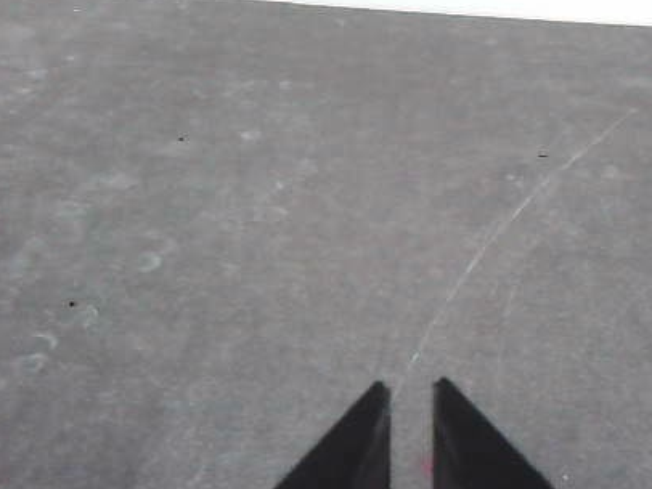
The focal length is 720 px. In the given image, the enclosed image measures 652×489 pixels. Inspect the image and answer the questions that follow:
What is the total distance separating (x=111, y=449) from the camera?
0.857 ft

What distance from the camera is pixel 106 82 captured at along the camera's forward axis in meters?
0.517

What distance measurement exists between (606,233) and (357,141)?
6.52 inches

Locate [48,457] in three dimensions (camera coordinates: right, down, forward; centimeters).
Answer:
(-9.2, 7.2, 25.8)

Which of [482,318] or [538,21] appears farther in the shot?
[538,21]

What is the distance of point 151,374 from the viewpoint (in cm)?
29.1

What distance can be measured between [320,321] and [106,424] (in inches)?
3.68

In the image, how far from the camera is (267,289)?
0.336 m

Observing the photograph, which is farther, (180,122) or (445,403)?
(180,122)

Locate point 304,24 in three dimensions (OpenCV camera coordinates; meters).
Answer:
(-0.019, -0.194, 0.641)

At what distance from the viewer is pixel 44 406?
0.911 ft

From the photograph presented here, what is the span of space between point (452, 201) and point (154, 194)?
16.2 cm

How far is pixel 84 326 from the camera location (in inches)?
12.31

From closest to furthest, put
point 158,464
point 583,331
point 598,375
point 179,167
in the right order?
point 158,464, point 598,375, point 583,331, point 179,167

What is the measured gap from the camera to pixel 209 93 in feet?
1.672

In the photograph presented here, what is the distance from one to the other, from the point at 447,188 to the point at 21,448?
0.831ft

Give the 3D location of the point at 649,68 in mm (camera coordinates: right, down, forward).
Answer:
(278, -153, 597)

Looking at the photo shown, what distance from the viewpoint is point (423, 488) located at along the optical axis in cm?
24.8

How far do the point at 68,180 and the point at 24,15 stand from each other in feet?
0.930

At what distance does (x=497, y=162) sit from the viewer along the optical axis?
44.5 cm

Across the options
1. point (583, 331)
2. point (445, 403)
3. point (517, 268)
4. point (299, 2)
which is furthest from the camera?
point (299, 2)

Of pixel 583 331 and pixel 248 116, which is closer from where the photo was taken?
pixel 583 331

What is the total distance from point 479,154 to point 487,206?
64 mm
